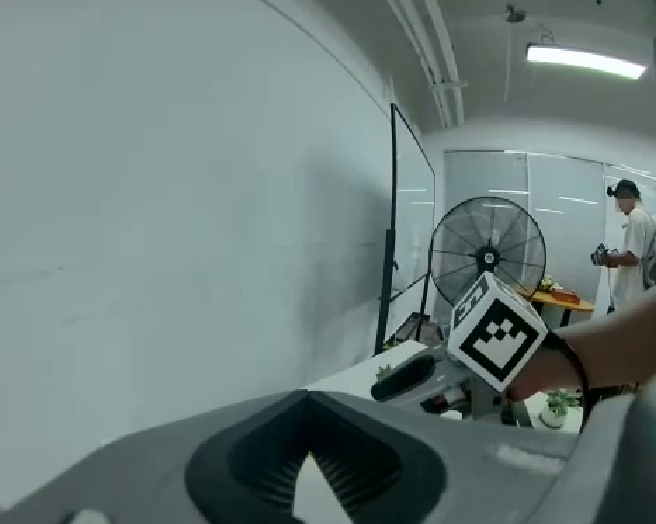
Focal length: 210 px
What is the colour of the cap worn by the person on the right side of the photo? The cap is black.
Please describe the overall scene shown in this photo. The photo shows an indoor room with pale walls and a bright ceiling light, viewed past a grey and black device in the foreground. A forearm with a dark wristband extends from the right beside a white cube bearing black square markers, with a large round fan behind it. A person in a light shirt stands on the right holding a device, and some greenery is visible in the room.
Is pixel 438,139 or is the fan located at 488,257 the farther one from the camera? pixel 438,139
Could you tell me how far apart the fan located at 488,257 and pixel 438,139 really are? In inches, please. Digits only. 82.6
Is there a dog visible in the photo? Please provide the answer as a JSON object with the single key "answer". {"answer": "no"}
